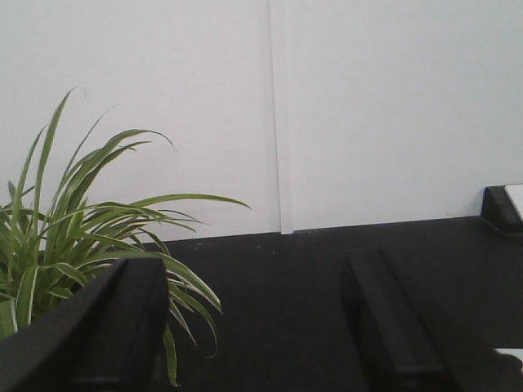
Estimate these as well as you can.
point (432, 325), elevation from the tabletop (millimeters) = 368
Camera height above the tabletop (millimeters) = 427
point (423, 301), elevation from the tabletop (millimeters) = 367
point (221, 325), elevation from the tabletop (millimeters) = 0
